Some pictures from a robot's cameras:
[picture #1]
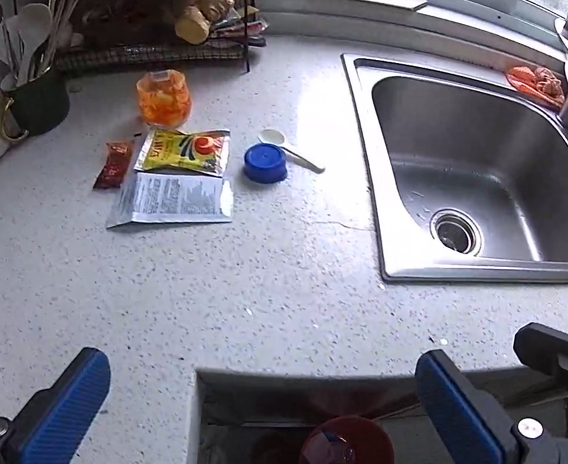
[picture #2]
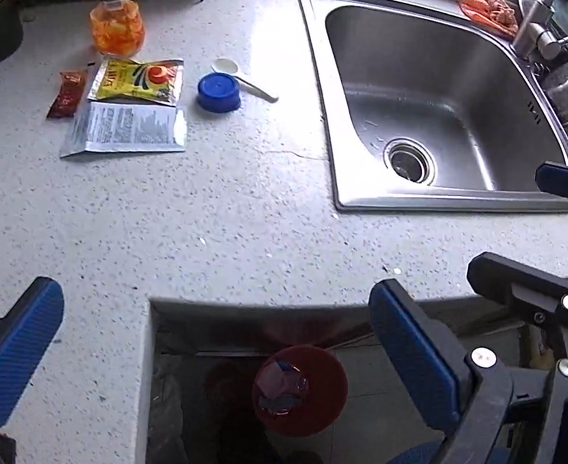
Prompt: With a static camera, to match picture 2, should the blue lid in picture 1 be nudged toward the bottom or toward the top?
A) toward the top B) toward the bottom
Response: A

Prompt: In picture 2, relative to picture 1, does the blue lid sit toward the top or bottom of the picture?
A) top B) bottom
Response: A

